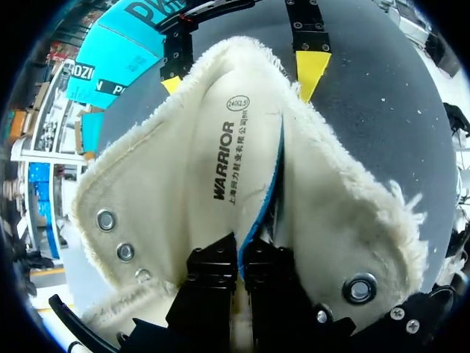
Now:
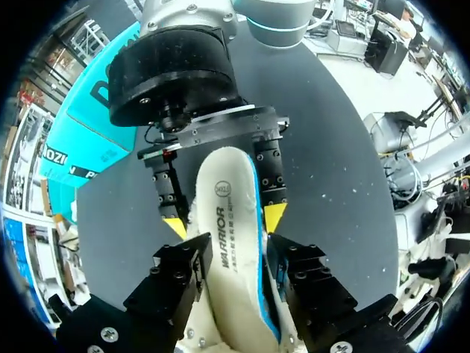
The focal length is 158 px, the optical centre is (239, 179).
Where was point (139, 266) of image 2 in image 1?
hidden
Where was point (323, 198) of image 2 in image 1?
[382, 101]
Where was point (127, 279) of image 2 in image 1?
hidden
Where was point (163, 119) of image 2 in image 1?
moved
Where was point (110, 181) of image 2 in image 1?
[134, 89]
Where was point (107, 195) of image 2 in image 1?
[128, 102]
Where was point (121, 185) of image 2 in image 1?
[144, 88]
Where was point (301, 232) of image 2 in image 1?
[355, 135]
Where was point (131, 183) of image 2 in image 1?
[154, 82]
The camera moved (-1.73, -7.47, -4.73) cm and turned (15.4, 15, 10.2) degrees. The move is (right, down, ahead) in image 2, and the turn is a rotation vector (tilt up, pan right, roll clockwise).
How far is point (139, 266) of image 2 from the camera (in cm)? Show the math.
Same point in image 1: hidden, so can't triangulate
Estimated depth ≈ 17.7 cm
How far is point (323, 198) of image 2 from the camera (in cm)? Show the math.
Same point in image 1: (382, 101)
Lens distortion: too large to triangulate
Estimated depth ≈ 16.2 cm
